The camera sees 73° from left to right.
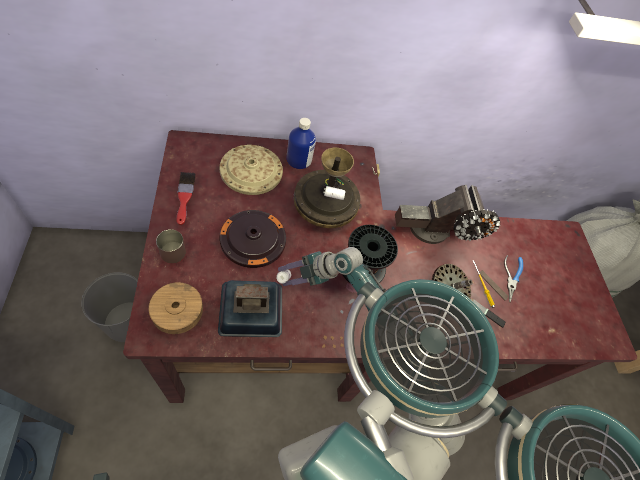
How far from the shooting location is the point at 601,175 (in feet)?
6.609

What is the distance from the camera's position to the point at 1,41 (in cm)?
133.7

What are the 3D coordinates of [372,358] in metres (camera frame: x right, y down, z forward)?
(0.087, 0.197, 0.714)

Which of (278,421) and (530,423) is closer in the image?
(530,423)

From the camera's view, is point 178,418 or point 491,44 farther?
point 178,418

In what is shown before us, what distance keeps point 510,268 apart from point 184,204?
1.187 metres

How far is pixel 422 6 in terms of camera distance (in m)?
1.294

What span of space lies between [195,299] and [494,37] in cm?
125.8

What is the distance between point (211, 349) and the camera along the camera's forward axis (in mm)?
1247

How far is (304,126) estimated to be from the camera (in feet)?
4.961

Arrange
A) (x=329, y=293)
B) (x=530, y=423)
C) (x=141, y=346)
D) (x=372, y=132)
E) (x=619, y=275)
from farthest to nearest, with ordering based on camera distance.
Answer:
(x=619, y=275)
(x=372, y=132)
(x=329, y=293)
(x=141, y=346)
(x=530, y=423)

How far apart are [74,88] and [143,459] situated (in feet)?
4.716

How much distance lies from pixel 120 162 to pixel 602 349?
77.21 inches

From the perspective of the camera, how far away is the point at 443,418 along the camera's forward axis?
766mm

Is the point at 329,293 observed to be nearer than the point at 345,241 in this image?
Yes

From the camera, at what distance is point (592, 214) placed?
2.089 metres

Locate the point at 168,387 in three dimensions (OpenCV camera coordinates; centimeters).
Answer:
(-57.1, 55.6, 161.9)

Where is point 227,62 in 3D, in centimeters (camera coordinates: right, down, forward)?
(-30.8, -59.1, 143.1)

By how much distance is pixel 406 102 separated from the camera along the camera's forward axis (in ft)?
5.257

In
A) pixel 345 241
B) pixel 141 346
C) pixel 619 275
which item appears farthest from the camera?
pixel 619 275

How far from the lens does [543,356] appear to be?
1.398m

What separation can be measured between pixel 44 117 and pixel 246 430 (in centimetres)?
147.8

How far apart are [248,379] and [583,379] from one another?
1.702m
